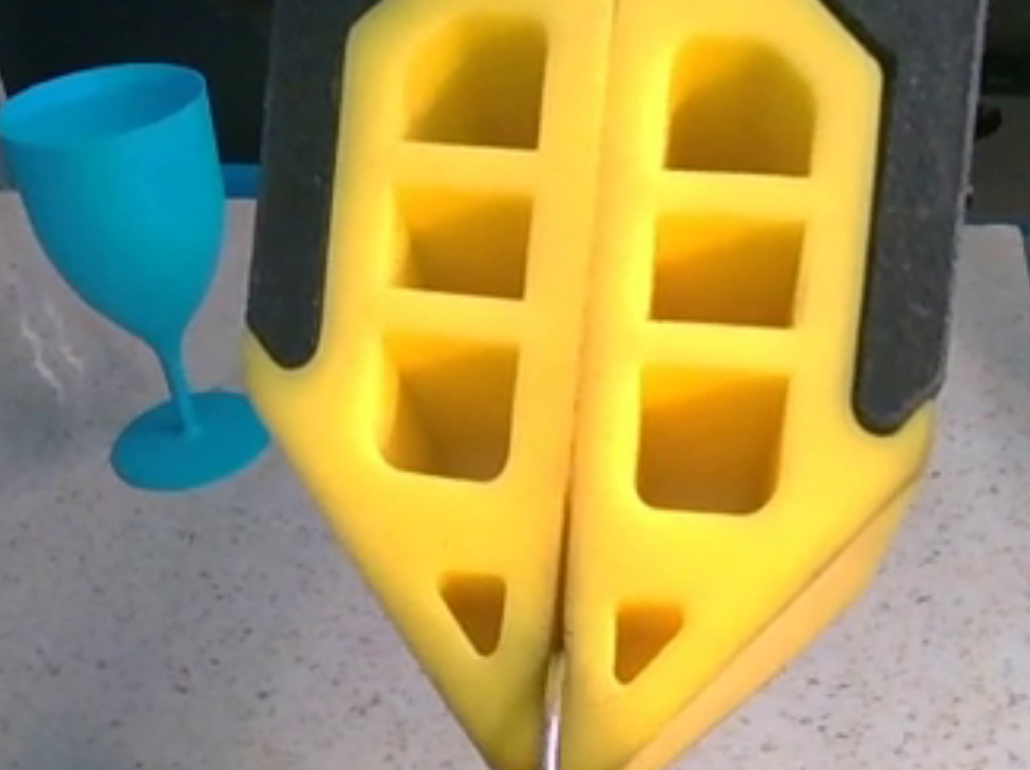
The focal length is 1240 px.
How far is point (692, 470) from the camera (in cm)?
9.8
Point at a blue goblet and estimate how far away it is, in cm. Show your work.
Position in the image: (141, 258)
Edges: (93, 71), (171, 489)
Span in the image = √((171 - 93)² + (489 - 71)²) = 425 px
Real span ≈ 18.2 cm
Distance from the camera = focal length · real span / span in the image = 1240 · 18.2 / 425 = 53.1 cm
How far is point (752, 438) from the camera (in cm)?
9.2
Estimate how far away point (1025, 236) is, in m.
0.679
